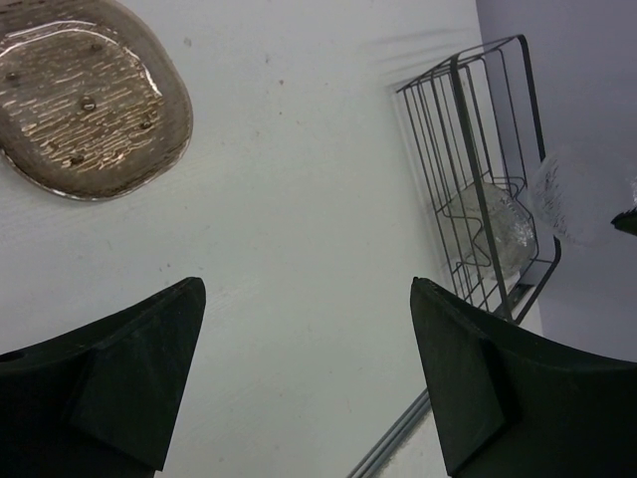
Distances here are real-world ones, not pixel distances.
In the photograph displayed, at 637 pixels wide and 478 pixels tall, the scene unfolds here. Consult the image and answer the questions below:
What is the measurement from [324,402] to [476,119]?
0.565 meters

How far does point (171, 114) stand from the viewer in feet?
1.071

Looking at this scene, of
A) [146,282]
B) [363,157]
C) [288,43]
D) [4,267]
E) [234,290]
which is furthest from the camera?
[363,157]

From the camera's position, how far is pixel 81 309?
0.300 m

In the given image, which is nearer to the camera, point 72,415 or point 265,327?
point 72,415

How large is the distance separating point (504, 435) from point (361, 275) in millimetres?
441

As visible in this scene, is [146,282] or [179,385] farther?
[146,282]

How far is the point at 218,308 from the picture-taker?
0.378 meters

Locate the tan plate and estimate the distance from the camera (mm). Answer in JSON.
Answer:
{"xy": [95, 105], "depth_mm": 293}

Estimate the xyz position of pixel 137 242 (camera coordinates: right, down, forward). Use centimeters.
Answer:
(-15.6, -0.1, 32.8)

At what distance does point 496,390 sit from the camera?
0.251 ft

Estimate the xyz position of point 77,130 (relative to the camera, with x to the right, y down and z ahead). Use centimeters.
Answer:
(-18.2, -8.4, 28.6)

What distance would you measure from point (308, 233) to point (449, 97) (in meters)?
0.389

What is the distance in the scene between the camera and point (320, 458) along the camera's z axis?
0.469 metres

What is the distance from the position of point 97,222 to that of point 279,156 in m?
0.194

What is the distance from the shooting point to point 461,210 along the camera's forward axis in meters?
0.616

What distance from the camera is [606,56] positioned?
2.202 feet

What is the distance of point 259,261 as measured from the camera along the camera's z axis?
0.409 metres
